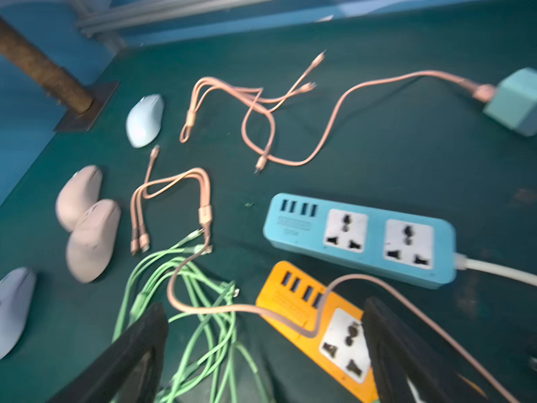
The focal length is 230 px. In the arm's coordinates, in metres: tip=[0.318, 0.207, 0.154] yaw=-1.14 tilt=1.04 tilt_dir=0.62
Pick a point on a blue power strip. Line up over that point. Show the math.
Blue power strip: pixel (401, 247)
Spot straight below the gripper: (301, 327)
Gap right in the picture ≈ 0.090 m
Gap up in the picture ≈ 0.057 m
Picture right, in the arm's axes = (cos(yaw), sin(yaw)) = (cos(-1.14), sin(-1.14)) = (0.418, -0.909)
Picture up, in the arm's axes = (-sin(yaw), cos(yaw)) = (0.909, 0.418)
Move = gap right * picture right + gap up * picture up = 0.090 * (0.418, -0.909) + 0.057 * (0.909, 0.418) = (0.089, -0.058) m
Target = tip + move = (0.318, 0.207) + (0.089, -0.058) = (0.407, 0.149) m
Length of the move = sqrt(0.089^2 + (-0.058)^2) = 0.106 m
Already lined up (within 0.02 m)? 0.106 >= 0.02, so no
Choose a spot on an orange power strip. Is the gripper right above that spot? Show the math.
Orange power strip: pixel (291, 293)
Spot straight below the gripper: (301, 327)
Gap right in the picture ≈ -0.007 m
Gap up in the picture ≈ 0.025 m
Picture right, in the arm's axes = (cos(yaw), sin(yaw)) = (cos(-1.14), sin(-1.14)) = (0.418, -0.909)
Picture up, in the arm's axes = (-sin(yaw), cos(yaw)) = (0.909, 0.418)
Move = gap right * picture right + gap up * picture up = -0.007 * (0.418, -0.909) + 0.025 * (0.909, 0.418) = (0.020, 0.017) m
Target = tip + move = (0.318, 0.207) + (0.020, 0.017) = (0.338, 0.224) m
Length of the move = sqrt(0.020^2 + 0.017^2) = 0.026 m
Lined up (within 0.02 m)? 0.026 >= 0.02, so no
